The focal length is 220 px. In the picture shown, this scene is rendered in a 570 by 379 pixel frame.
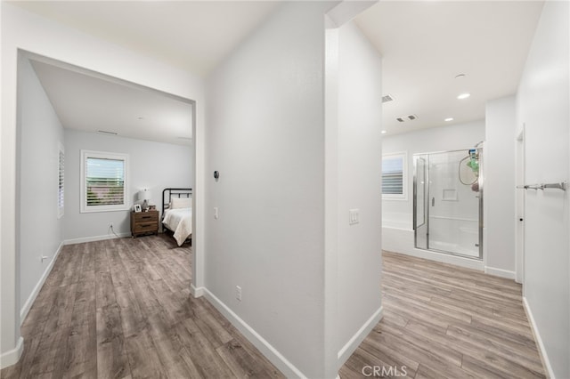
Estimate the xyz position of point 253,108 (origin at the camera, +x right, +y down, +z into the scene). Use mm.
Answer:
(-263, -679, 1838)

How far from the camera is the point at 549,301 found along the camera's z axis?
4.99ft

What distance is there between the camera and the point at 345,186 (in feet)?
5.37

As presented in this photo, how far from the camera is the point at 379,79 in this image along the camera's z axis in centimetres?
211

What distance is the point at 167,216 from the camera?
563 centimetres

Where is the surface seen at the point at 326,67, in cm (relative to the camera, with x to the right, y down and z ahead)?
(24, -72, 129)

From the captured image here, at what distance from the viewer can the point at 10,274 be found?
1.57 metres

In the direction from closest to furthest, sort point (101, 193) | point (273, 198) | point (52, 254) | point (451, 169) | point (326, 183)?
point (326, 183) < point (273, 198) < point (52, 254) < point (451, 169) < point (101, 193)

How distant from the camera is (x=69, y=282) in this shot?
2.96 metres

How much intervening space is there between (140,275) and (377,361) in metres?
3.21

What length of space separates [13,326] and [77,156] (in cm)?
473

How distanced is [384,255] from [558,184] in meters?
3.22

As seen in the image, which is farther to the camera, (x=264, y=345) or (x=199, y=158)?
(x=199, y=158)

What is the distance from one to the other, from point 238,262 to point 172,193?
5452 millimetres

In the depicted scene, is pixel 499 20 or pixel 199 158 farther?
pixel 199 158

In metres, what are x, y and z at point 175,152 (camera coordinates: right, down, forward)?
(-3.26, -1.10, 6.54)

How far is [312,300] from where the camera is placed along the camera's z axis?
137cm

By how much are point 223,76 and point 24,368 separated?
9.14 feet

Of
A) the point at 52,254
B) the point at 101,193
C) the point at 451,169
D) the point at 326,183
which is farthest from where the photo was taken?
the point at 101,193

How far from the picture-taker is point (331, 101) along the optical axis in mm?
1334

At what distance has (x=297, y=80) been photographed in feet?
4.78

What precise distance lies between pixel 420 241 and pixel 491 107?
2474 mm

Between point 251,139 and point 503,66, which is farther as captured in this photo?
point 503,66
